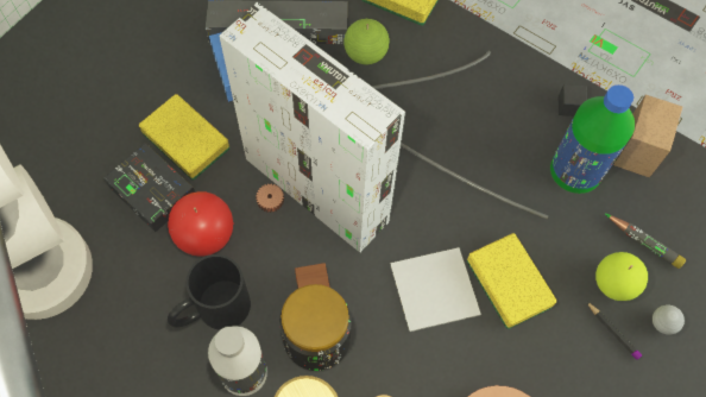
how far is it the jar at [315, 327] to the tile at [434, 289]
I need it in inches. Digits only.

7.5

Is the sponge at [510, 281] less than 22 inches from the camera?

No

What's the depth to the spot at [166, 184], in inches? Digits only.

41.3

